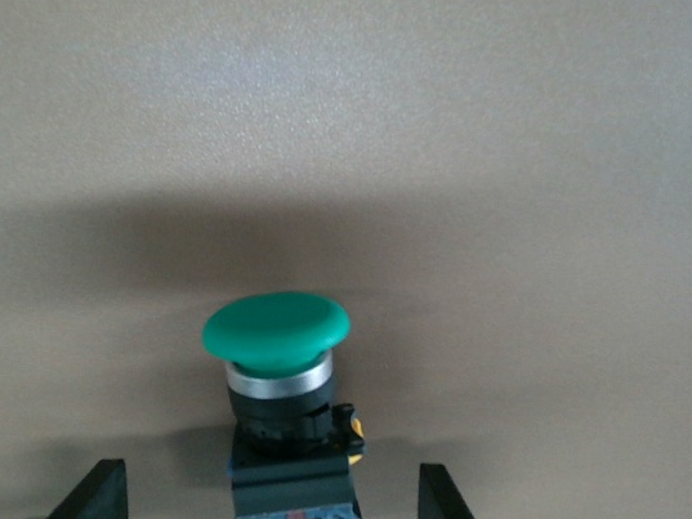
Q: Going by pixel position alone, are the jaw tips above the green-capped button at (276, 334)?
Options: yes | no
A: no
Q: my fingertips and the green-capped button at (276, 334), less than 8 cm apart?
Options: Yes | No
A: Yes
